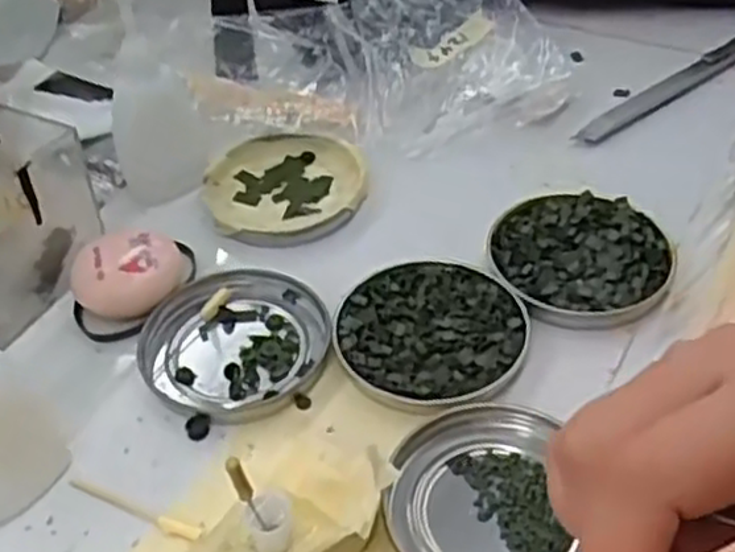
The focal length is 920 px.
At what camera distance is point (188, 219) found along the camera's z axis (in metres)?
0.464

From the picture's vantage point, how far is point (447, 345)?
1.232 ft

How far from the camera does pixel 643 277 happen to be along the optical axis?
394mm

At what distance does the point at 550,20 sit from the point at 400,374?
0.967ft

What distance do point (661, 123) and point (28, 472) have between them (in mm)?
354

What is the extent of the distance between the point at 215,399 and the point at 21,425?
0.252 feet

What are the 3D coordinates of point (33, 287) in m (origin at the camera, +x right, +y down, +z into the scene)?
(-0.150, 0.005, 0.406)

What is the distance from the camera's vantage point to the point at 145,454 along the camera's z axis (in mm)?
356

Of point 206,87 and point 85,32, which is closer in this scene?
point 206,87

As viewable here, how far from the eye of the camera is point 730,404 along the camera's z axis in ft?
0.664

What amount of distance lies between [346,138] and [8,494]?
0.244 meters

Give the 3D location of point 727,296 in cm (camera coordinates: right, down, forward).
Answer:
(15.6, 0.9, 40.4)

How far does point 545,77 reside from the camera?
48.7 centimetres

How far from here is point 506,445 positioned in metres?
0.347

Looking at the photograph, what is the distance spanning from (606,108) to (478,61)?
0.248 ft

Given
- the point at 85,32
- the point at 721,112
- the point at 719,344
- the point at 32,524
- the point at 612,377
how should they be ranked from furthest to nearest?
the point at 85,32 → the point at 721,112 → the point at 612,377 → the point at 32,524 → the point at 719,344

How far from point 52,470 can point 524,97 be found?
29.9cm

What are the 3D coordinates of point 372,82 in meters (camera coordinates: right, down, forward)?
(0.003, -0.104, 0.494)

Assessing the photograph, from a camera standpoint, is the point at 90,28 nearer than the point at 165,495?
No

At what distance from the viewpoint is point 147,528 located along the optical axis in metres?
0.329

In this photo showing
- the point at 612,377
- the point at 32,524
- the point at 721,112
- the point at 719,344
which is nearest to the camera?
the point at 719,344

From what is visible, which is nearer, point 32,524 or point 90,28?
point 32,524

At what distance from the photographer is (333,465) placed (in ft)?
1.000
